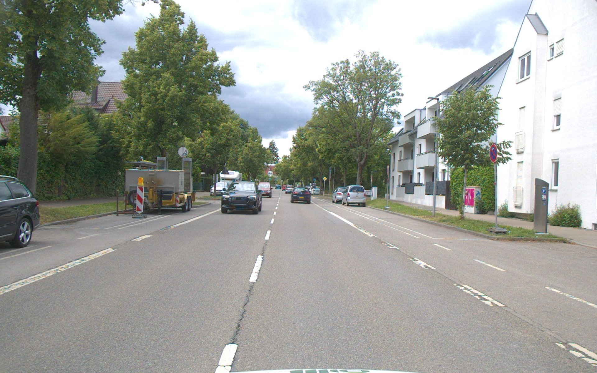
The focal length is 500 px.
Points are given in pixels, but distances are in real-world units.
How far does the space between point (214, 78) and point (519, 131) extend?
19.3 metres

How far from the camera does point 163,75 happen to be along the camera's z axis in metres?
31.5

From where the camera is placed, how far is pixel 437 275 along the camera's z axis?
9.14m

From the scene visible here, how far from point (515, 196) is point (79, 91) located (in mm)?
21432

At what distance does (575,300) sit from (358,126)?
56.3 metres

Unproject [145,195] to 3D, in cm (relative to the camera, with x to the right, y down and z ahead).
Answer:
(-748, 52, 2384)

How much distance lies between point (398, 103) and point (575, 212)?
32.0m

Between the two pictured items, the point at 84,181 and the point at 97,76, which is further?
the point at 84,181

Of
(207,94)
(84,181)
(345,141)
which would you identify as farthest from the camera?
(345,141)

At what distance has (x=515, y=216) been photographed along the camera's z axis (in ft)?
87.9

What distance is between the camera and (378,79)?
53.4m

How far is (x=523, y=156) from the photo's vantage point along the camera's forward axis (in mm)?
25602

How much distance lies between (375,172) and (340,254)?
58.8 metres

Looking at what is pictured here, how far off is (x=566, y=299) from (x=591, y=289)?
114 cm

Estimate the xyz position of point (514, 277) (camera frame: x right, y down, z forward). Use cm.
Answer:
(384, 162, 913)

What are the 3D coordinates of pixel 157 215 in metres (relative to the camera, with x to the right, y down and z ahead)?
(-6.83, 1.44, 23.56)

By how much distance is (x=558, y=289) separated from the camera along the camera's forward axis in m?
8.10

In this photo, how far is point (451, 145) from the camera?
880 inches

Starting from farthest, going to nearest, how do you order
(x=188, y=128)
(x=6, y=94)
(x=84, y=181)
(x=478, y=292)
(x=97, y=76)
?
1. (x=188, y=128)
2. (x=84, y=181)
3. (x=97, y=76)
4. (x=6, y=94)
5. (x=478, y=292)

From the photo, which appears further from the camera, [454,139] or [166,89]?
[166,89]

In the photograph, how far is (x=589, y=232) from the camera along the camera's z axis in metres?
17.9

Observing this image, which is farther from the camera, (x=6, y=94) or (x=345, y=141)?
(x=345, y=141)

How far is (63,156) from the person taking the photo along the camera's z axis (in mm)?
25969
